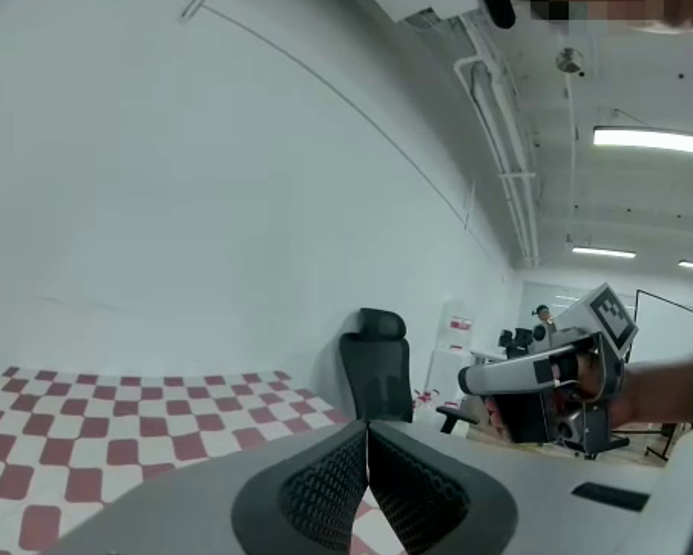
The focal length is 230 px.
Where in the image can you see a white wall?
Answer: (181,187)
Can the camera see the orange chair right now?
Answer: no
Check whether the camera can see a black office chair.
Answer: yes
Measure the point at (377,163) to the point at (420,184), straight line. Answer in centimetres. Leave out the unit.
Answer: 40.4
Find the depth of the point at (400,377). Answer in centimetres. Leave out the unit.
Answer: 120.2
